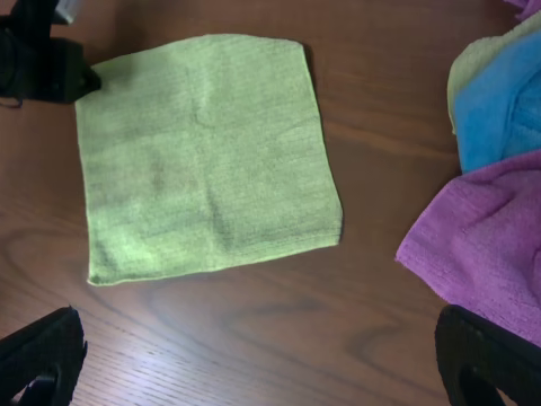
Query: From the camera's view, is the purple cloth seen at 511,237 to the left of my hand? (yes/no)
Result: No
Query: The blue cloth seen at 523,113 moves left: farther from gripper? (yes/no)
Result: No
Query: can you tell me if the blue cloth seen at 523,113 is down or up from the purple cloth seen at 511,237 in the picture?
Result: Up
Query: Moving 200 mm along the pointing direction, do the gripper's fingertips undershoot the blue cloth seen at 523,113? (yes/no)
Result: Yes
